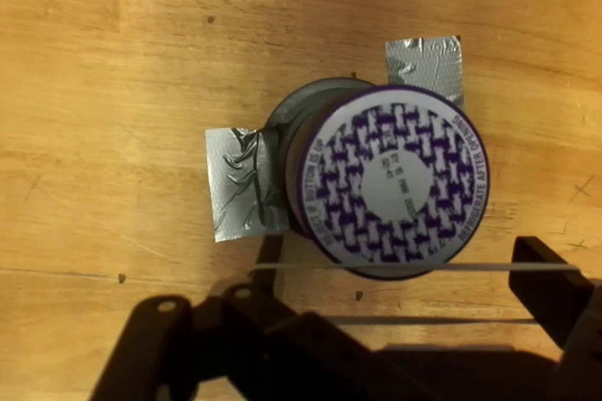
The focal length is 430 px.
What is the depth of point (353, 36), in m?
0.267
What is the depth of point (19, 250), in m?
0.271
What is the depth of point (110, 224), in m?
0.273
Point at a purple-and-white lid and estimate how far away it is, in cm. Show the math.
Pixel: (394, 170)
Edges: (393, 85), (393, 278)
Apparent span = 278 - 85 = 193 px
Actual span ≈ 6.3 cm
Depth = focal length × actual span / apparent span = 430 × 6.3 / 193 = 14.0 cm
